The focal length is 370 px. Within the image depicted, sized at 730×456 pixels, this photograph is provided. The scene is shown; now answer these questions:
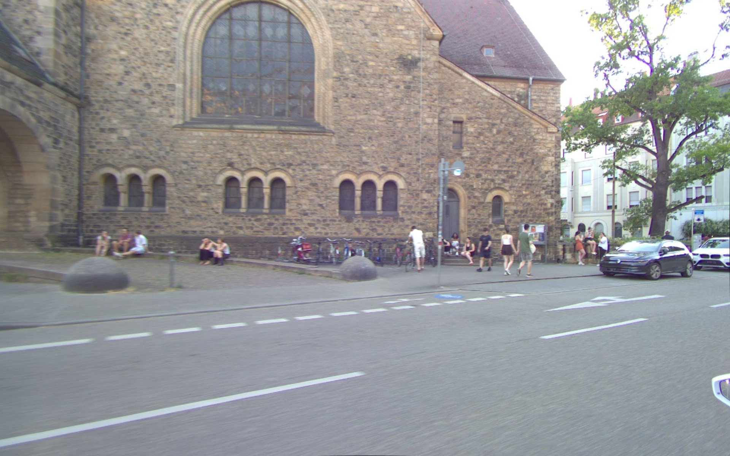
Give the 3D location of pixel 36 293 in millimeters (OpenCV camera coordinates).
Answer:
(-6818, 1251, 7700)

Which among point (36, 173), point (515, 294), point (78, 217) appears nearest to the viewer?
point (515, 294)

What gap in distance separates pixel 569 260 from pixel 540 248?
1.65m

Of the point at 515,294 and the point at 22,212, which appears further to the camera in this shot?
the point at 22,212

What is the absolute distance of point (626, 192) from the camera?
1880 inches

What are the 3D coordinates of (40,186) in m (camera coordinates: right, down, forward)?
(-12.85, -1.67, 14.68)

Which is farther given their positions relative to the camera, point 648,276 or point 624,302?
point 648,276

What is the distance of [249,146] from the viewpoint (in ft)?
56.3

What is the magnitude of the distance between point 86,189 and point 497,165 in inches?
763

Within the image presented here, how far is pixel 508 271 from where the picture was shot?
14.0m

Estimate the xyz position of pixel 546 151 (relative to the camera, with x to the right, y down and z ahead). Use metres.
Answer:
(9.42, -4.02, 19.66)

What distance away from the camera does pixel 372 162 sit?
17666mm

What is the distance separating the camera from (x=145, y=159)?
16.7 metres

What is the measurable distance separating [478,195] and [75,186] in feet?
61.3

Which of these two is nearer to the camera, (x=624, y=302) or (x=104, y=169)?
(x=624, y=302)

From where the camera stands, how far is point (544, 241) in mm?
19531

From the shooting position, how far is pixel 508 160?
64.0ft

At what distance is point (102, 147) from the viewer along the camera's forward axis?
1656 cm

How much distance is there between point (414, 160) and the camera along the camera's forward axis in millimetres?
17919

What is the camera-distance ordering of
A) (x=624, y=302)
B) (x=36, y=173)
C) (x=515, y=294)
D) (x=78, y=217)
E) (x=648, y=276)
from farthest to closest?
1. (x=78, y=217)
2. (x=36, y=173)
3. (x=648, y=276)
4. (x=515, y=294)
5. (x=624, y=302)

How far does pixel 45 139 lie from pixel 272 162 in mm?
8570

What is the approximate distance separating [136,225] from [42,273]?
26.0ft

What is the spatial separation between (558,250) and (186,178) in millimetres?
18667
